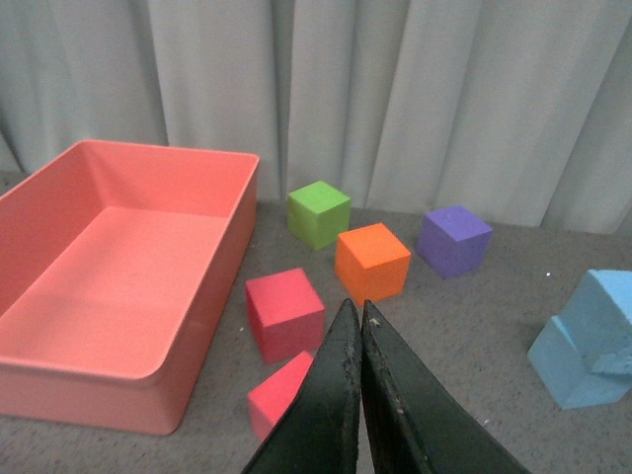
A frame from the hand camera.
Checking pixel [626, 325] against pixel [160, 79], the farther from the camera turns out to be pixel [160, 79].
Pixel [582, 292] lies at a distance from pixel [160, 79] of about 54.3 cm.
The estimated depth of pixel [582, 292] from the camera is 32.9 cm.
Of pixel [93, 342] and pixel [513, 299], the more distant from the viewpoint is pixel [513, 299].
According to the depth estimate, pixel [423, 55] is 44.8 cm from the camera.
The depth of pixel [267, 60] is 49.3 cm.
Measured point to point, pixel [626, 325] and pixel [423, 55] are 33.6 cm apart.
